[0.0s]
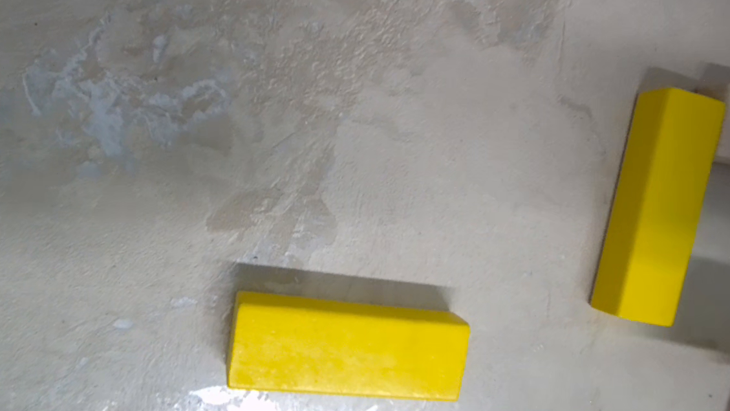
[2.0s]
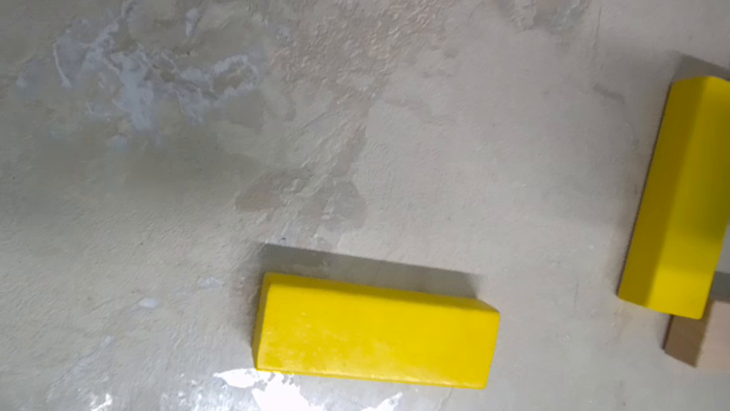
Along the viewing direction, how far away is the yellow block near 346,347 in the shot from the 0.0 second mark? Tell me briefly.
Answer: That's 16.0 cm.
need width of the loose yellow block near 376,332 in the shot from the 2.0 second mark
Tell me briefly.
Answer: roughly 3.2 cm
